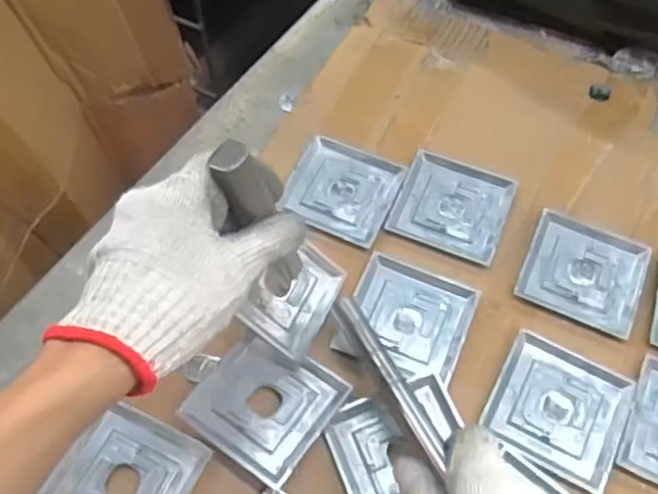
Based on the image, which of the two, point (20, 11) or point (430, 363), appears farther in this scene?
point (20, 11)

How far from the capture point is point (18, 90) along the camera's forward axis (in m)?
0.607

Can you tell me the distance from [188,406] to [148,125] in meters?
0.422

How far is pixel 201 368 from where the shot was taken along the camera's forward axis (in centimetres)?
48.2

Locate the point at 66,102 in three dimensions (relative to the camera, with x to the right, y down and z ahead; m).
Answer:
(-0.270, -0.149, 0.679)

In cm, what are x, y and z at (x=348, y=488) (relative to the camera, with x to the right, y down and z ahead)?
(1.3, 16.1, 44.0)

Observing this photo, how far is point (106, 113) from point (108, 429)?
1.346 feet

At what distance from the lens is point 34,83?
0.623 meters

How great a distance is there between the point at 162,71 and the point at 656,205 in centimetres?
51.4

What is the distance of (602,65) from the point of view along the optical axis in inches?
25.27

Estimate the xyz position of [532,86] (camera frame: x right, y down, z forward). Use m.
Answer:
(0.195, -0.154, 0.631)

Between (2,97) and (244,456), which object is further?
(2,97)

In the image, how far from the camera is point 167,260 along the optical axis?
1.130 ft

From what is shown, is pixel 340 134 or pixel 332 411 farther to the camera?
pixel 340 134

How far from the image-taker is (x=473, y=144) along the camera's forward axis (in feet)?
1.943

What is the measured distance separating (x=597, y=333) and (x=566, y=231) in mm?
91

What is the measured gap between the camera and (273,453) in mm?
441

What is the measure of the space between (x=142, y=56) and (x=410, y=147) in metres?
0.319

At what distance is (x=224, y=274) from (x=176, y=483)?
17.2 centimetres

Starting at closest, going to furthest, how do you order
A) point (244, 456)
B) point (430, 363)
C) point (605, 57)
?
point (244, 456) < point (430, 363) < point (605, 57)

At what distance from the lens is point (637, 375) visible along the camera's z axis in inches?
18.85

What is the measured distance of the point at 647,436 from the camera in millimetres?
457

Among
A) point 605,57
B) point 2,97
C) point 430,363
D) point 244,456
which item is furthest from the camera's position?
point 605,57
